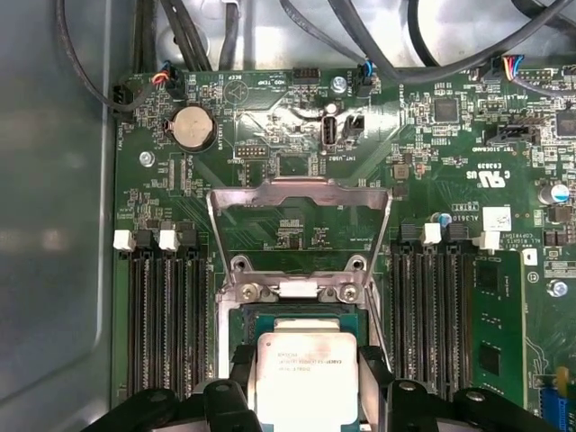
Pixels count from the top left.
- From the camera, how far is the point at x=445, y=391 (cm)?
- 16.2 centimetres
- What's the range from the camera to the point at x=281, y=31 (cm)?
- 19.1 centimetres
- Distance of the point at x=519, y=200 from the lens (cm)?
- 16.8 centimetres
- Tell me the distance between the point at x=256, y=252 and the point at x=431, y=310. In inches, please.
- 3.4 inches
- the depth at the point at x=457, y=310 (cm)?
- 16.2 centimetres
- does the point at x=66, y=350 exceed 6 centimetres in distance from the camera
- Yes
